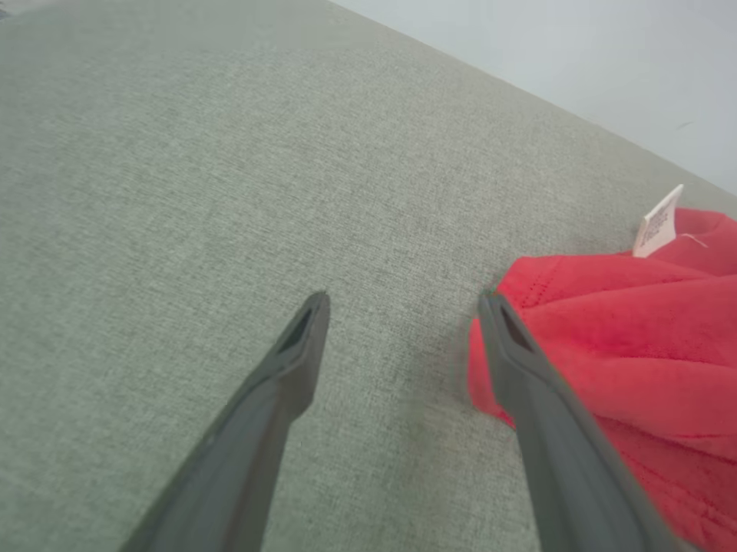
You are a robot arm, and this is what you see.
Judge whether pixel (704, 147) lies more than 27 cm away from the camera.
Yes.
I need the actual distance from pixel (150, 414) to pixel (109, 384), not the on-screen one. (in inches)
0.7 in.
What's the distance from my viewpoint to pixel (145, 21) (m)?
0.252 m.
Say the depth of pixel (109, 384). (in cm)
12.7 cm.
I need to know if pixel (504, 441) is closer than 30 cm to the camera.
Yes.
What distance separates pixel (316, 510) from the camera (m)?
0.117 m.
